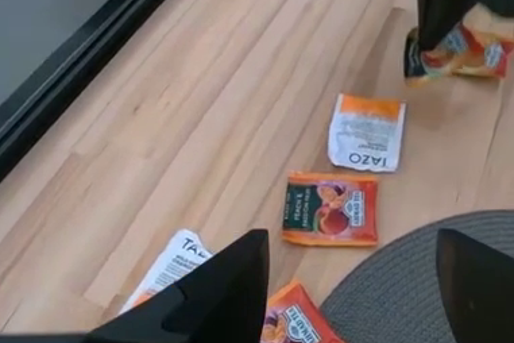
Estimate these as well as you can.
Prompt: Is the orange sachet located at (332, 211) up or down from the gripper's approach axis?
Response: down

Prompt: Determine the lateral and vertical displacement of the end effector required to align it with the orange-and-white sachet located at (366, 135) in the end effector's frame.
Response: right by 0.035 m, then down by 0.045 m

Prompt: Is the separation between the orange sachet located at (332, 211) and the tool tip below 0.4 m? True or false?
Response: true

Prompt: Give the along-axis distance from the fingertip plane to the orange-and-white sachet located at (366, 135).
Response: 0.284 m

